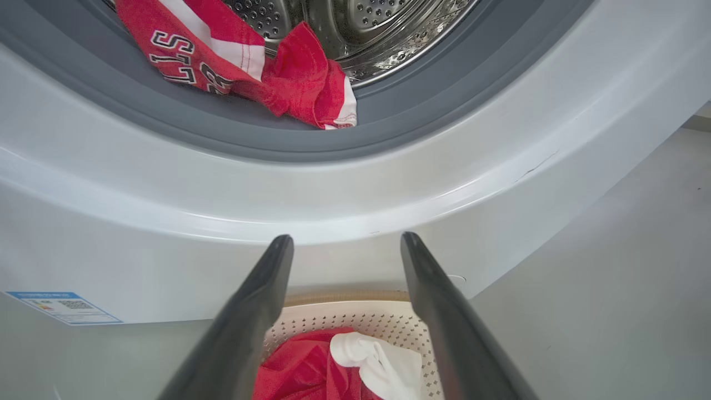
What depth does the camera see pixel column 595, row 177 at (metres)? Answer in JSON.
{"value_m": 0.236}
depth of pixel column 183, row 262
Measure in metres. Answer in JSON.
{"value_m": 0.248}
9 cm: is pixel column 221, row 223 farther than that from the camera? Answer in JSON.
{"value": true}
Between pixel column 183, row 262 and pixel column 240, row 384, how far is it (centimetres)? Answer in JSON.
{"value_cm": 23.1}
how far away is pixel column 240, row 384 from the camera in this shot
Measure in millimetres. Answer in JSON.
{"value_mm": 60}
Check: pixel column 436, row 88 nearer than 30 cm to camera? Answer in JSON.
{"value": true}
